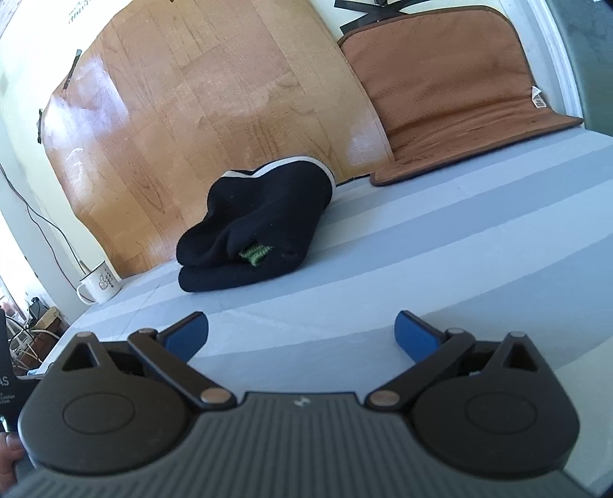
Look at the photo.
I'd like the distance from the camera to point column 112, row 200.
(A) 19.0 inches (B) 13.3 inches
A

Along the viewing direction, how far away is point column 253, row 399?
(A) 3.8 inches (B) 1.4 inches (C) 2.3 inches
C

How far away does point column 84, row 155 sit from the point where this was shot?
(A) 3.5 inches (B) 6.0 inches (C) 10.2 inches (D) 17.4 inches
D

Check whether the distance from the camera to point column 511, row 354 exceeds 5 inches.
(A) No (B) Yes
A

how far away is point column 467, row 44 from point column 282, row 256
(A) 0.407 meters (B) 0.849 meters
A

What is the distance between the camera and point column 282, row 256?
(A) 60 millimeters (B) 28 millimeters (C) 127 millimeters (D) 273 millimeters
D

